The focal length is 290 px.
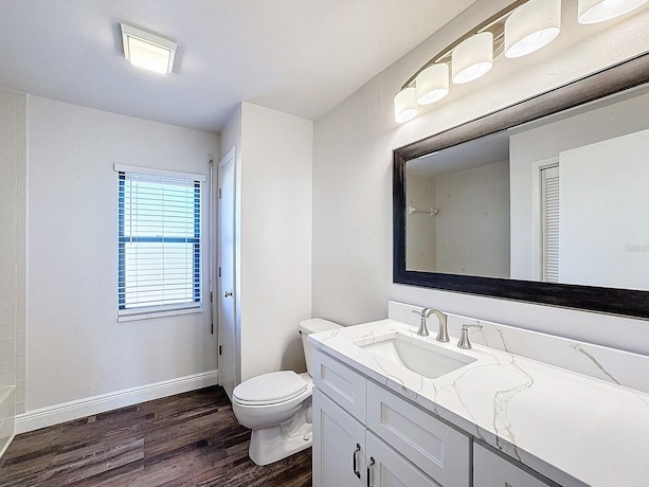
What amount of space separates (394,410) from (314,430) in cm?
60

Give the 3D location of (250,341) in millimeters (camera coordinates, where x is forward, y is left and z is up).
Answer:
(2142, 552, -733)

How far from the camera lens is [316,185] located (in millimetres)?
2438

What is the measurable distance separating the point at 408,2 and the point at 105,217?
252cm

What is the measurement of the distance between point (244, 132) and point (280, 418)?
1.95m

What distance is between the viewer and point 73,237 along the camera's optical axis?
222cm

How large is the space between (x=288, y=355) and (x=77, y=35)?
7.69ft

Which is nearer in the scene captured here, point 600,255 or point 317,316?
point 600,255

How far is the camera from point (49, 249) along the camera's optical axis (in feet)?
7.01

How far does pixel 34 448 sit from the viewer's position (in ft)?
6.11

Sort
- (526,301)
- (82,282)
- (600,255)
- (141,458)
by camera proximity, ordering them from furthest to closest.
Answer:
(82,282) > (141,458) > (526,301) > (600,255)

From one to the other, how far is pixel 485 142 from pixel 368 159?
75 centimetres

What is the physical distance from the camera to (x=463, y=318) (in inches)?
50.9

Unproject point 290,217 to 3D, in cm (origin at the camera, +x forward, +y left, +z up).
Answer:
(238, 28, 21)

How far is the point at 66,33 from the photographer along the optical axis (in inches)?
57.9

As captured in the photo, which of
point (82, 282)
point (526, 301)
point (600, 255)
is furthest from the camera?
point (82, 282)

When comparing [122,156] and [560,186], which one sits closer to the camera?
[560,186]

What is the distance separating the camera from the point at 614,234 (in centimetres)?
91

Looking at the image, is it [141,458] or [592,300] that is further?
[141,458]

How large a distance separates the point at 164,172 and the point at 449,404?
270cm

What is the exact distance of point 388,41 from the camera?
1533 millimetres

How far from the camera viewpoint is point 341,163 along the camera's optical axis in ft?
7.01

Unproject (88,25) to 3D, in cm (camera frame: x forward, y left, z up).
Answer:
(142, 115, 105)
